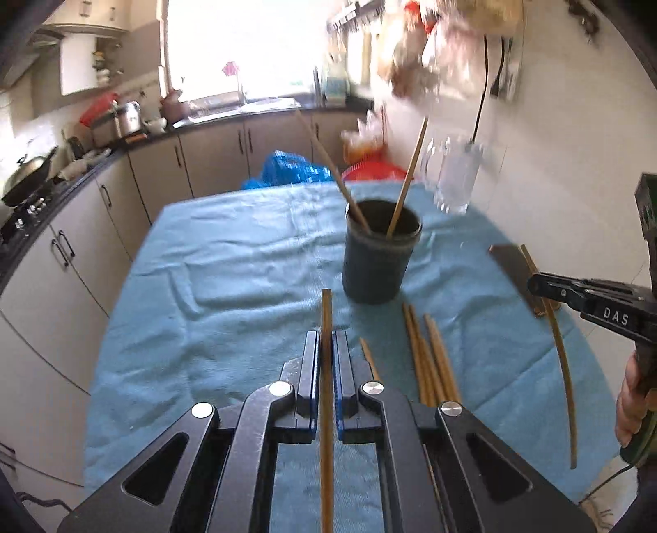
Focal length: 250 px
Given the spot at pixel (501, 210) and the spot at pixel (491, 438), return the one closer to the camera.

The spot at pixel (491, 438)

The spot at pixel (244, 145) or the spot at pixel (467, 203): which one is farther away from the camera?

The spot at pixel (244, 145)

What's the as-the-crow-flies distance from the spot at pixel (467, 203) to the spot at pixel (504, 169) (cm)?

20.7 cm

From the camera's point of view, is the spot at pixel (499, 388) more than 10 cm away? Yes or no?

Yes

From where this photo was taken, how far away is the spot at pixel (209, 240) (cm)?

38.3 cm

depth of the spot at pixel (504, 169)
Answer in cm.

50.5 cm

